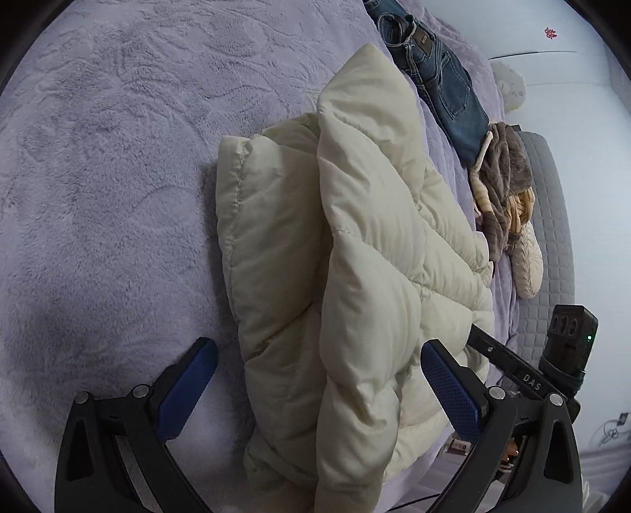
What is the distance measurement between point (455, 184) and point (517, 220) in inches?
14.50

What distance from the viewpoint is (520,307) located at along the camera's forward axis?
2.792 feet

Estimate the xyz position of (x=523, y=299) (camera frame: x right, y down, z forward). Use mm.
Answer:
(992, 148, 852)

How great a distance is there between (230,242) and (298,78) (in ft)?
0.415

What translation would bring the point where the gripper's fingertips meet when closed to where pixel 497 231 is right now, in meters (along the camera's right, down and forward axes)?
(0.414, -0.122, 0.312)

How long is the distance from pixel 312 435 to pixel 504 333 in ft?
3.280

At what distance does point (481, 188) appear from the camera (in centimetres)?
47.4

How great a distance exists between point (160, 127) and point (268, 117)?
63 millimetres

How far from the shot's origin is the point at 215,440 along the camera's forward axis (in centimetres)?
8.8

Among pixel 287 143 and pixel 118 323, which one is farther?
pixel 287 143

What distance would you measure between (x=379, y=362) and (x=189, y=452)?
3.88 inches

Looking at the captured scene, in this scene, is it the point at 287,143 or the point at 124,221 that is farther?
the point at 287,143

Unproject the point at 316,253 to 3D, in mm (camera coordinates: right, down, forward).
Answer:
(-1, -5, 86)

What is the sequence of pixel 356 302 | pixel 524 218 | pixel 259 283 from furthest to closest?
pixel 524 218, pixel 259 283, pixel 356 302

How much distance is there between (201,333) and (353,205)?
7.6 centimetres

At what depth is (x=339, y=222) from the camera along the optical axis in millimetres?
65

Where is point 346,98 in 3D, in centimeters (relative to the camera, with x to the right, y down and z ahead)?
(1.1, -6.4, 7.5)

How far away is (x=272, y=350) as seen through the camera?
87mm

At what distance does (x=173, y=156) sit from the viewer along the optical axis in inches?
3.12

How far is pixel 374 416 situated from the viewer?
0.059 metres

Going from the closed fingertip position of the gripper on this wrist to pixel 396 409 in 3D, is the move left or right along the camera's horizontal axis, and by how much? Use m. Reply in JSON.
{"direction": "right", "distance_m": 0.027}

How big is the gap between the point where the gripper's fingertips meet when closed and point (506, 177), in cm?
67.2

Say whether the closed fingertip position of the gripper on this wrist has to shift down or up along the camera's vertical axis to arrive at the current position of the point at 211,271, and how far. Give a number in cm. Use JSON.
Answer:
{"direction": "up", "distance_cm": 3.4}

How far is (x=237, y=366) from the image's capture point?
0.329ft

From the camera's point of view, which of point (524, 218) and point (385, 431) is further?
point (524, 218)

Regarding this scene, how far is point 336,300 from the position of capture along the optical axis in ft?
0.205

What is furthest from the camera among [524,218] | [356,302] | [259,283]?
[524,218]
